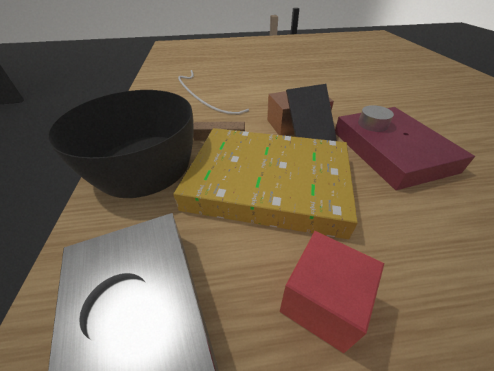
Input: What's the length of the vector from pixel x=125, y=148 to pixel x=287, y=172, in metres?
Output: 0.209 m
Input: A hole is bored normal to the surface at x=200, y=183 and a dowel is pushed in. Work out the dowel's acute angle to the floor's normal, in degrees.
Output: 0°
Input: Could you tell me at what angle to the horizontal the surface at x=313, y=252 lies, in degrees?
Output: 0°
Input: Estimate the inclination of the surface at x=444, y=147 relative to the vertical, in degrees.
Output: 90°
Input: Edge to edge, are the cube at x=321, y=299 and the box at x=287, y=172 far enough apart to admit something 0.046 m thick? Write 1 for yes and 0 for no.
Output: 0
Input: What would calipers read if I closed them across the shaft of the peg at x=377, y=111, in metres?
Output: 0.035 m
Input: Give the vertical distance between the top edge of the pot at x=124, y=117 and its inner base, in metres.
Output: 0.058 m
